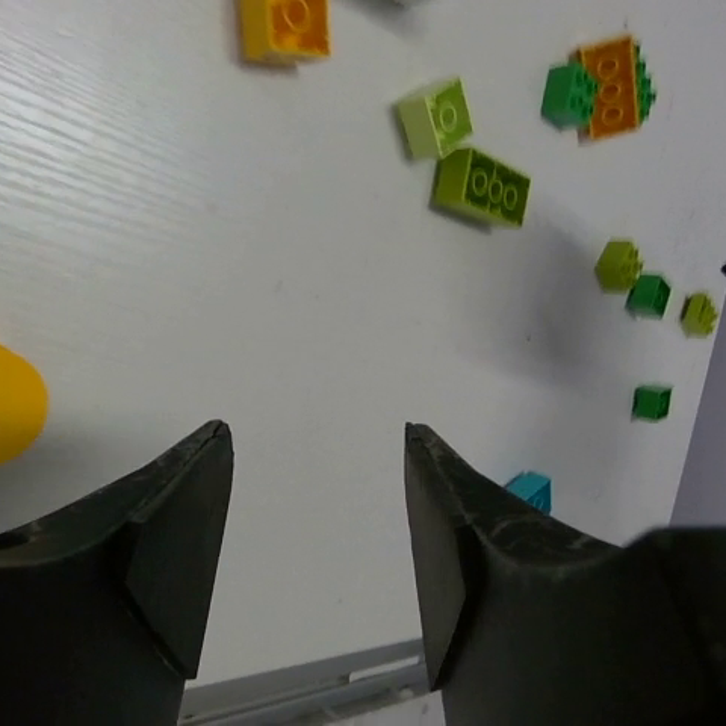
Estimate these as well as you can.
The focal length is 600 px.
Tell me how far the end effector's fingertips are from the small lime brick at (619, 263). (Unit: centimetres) 41.3 cm
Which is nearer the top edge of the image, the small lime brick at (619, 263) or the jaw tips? the small lime brick at (619, 263)
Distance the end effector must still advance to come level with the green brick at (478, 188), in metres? 0.215 m
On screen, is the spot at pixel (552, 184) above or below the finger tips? above
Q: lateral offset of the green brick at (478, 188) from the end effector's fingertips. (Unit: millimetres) right by 85 mm
